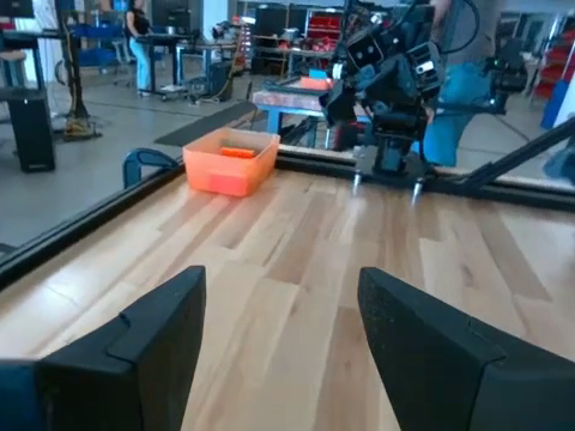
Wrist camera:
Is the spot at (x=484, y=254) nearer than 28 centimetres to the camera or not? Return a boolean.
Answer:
False
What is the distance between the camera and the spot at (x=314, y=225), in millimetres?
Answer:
559 millimetres.
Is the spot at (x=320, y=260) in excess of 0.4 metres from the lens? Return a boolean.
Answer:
True
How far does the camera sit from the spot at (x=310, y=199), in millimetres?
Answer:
648 millimetres.
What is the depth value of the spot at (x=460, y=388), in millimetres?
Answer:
68 millimetres.
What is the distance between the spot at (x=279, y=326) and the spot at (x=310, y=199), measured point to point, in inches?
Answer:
12.5 inches.
